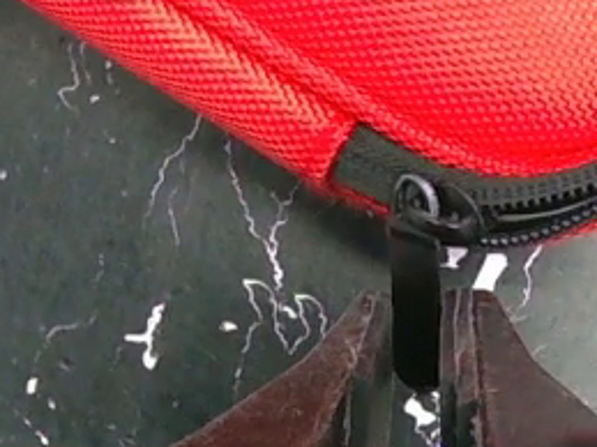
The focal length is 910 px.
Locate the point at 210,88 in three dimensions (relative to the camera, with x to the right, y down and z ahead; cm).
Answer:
(-1.2, -1.9, 13.5)

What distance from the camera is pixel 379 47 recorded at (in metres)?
0.13

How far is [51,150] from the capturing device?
240mm

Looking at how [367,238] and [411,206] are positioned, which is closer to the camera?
[411,206]

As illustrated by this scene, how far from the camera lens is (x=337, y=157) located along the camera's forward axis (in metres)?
0.13

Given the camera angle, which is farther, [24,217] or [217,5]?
[24,217]

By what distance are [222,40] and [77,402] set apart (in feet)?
0.43

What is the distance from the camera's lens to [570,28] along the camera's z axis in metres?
0.12

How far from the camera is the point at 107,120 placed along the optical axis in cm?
23.8

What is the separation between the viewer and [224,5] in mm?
133

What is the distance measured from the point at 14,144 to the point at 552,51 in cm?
15.8

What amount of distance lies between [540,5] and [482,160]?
0.076ft

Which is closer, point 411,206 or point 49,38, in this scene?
point 411,206

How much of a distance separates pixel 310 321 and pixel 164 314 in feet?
0.12

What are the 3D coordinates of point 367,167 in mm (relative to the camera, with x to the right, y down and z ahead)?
(10, -8, 132)

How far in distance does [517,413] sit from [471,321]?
0.03 meters

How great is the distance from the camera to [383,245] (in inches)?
8.87

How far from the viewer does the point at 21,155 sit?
0.791ft

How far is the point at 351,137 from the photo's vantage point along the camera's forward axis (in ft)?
0.43

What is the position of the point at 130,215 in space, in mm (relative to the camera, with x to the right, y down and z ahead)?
(-40, -2, 236)
